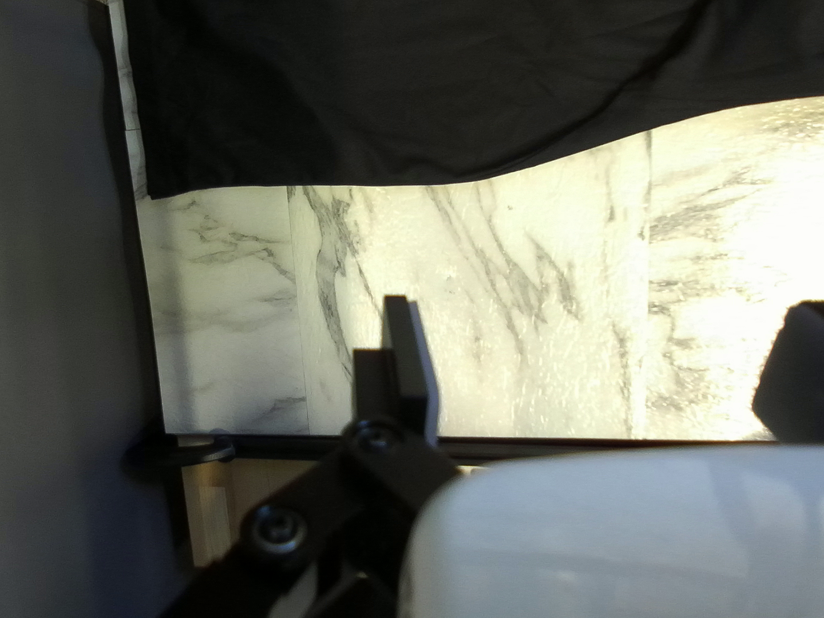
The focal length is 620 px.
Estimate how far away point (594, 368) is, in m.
0.541
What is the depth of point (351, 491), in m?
0.099
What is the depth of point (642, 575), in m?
0.063
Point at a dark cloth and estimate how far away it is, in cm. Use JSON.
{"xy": [311, 91], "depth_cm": 54.4}
